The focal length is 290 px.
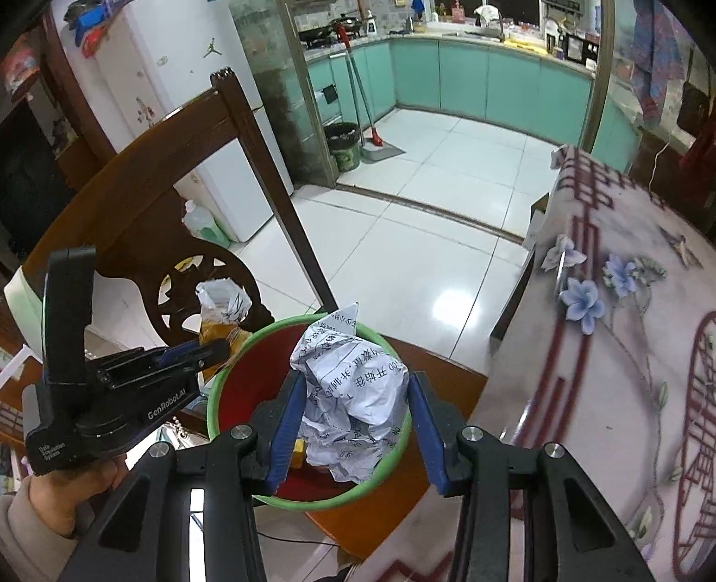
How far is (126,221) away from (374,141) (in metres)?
1.806

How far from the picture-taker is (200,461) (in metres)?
0.063

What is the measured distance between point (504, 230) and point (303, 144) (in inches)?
46.48

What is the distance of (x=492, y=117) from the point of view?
188.7 centimetres

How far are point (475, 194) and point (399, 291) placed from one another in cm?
77.1

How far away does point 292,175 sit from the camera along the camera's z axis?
67.55 inches

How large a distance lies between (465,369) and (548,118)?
227.7cm

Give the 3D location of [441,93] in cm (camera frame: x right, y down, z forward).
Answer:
(72.5, -171.6, 196.4)

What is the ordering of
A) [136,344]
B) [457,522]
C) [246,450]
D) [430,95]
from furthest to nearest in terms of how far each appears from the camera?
[430,95] > [136,344] > [457,522] > [246,450]

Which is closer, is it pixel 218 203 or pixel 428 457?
pixel 428 457

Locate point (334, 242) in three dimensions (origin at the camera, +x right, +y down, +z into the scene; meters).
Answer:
(-0.115, -0.236, 1.366)

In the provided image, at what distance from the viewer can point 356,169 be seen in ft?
5.612

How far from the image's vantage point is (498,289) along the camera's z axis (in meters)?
1.077

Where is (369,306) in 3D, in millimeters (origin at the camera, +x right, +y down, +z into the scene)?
(45, 61, 1134)

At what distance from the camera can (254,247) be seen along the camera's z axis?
1.456 meters

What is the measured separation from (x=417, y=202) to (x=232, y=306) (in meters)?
1.387

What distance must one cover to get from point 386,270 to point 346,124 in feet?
3.512

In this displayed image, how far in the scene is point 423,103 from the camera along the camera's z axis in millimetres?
2143

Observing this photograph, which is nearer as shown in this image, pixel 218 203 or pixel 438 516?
pixel 438 516

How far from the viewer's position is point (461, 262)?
1.184 metres

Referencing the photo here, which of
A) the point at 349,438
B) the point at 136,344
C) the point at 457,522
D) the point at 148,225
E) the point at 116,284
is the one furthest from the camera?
the point at 116,284

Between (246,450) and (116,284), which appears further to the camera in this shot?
(116,284)

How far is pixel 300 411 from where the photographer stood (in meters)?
0.099
